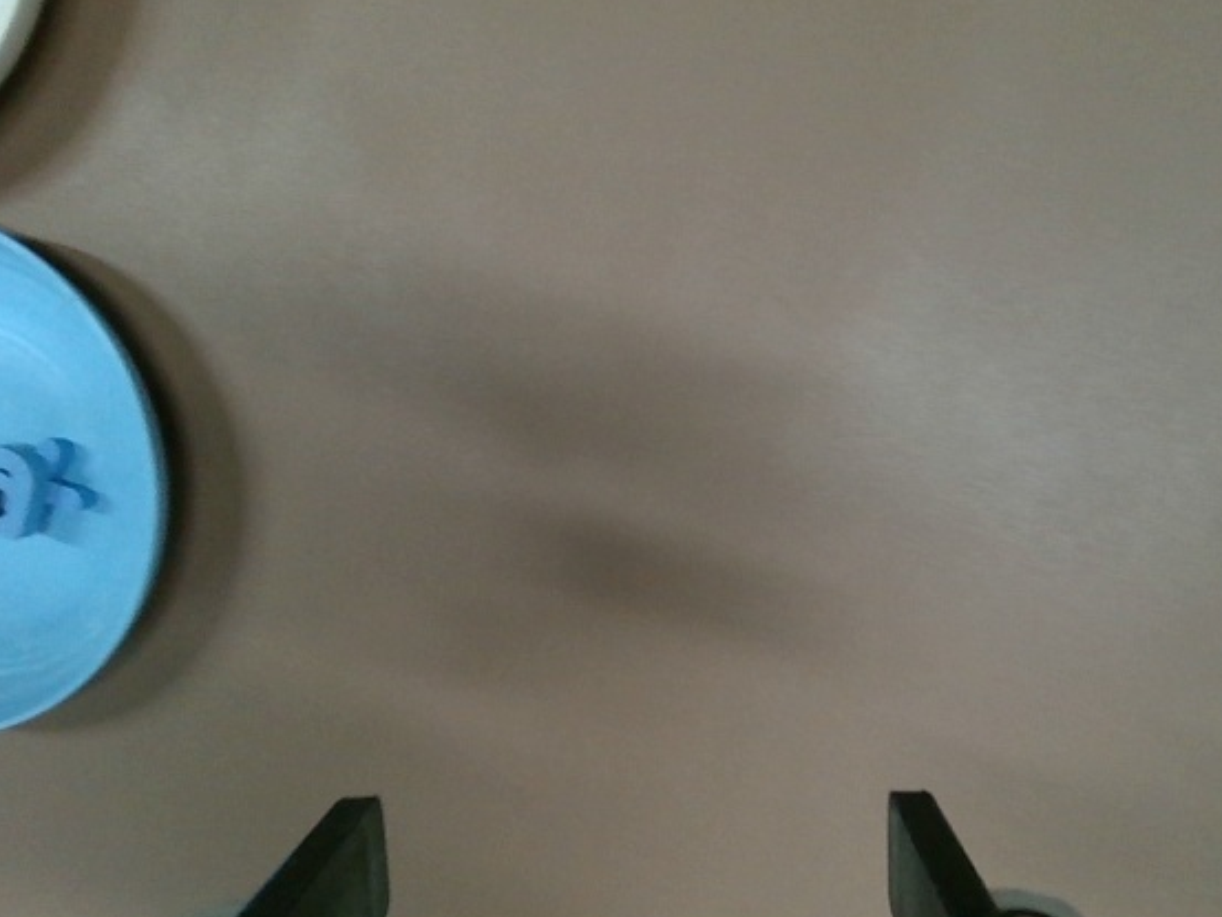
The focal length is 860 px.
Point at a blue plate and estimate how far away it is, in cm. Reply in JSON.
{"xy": [74, 456], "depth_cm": 32.5}
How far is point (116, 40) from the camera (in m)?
0.309
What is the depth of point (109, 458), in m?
0.322
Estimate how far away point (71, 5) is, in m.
0.309
